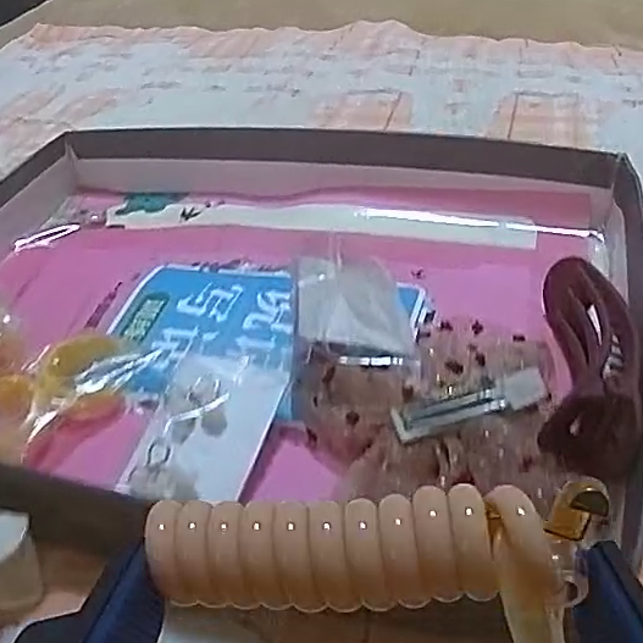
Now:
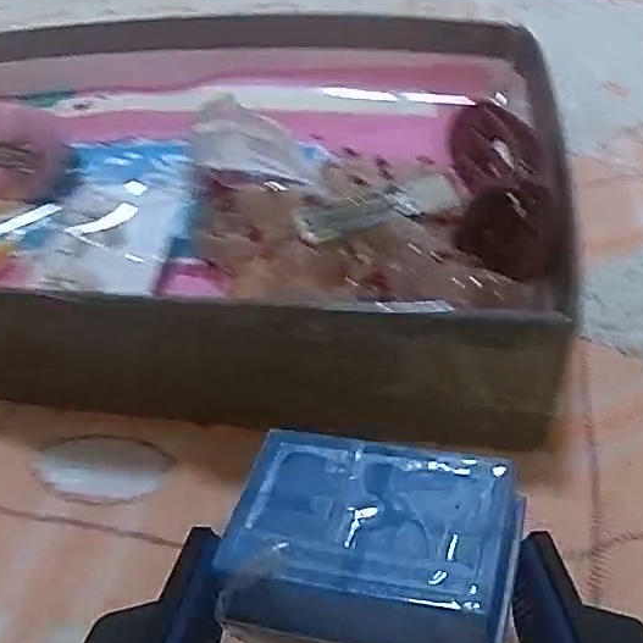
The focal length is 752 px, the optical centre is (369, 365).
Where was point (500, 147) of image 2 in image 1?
[593, 314]
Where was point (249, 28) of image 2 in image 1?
[354, 144]
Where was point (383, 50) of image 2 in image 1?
[487, 174]
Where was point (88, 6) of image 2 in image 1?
[195, 78]
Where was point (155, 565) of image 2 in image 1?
out of view
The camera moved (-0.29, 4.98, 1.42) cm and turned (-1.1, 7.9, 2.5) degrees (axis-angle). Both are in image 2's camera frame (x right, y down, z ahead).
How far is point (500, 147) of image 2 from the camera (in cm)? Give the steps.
In image 1: (593, 314)
Lens distortion: too large to triangulate
Depth by eye ~ 24.7 cm
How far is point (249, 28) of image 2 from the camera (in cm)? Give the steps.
In image 1: (354, 144)
Lens distortion: too large to triangulate
Depth by eye ~ 33.0 cm
